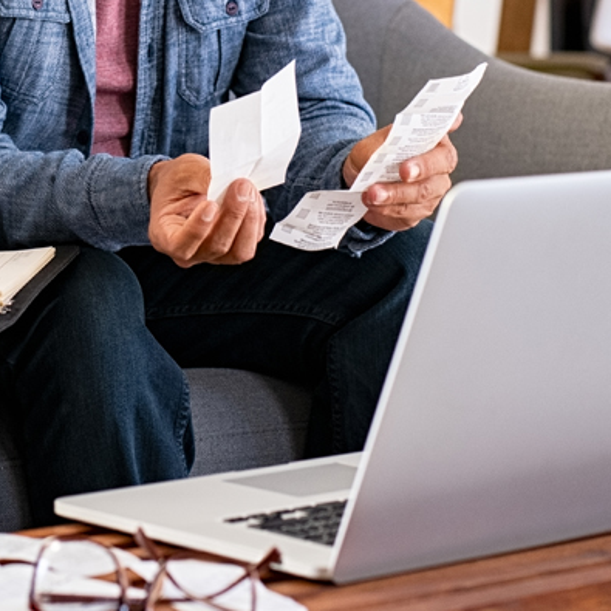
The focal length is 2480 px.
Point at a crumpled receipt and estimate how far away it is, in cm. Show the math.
Pixel: (379, 166)
Opposite edges: (290, 245), (488, 64)
Size in pixels = sqrt((488 - 290)^2 + (245 - 64)^2) = 268 px
True size: about 19.2 cm
Distance from the camera = focal length * true size / size in pixels = 2480 * 19.2 / 268 = 177.7 cm
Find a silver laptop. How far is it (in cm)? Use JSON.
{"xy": [546, 378], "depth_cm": 131.3}
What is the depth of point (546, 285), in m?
1.28
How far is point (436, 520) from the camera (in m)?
1.32
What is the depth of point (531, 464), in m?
1.34
